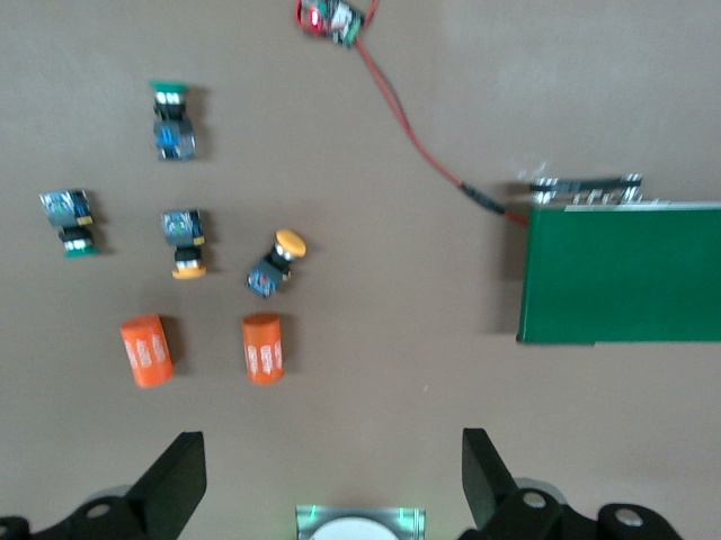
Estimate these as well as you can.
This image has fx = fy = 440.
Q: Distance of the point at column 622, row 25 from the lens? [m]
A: 0.438
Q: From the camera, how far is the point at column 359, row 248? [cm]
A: 52.5
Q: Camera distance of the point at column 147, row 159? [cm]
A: 50.3
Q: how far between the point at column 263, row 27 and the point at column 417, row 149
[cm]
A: 20.6
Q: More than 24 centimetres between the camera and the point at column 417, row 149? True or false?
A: True
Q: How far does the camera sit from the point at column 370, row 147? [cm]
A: 48.7
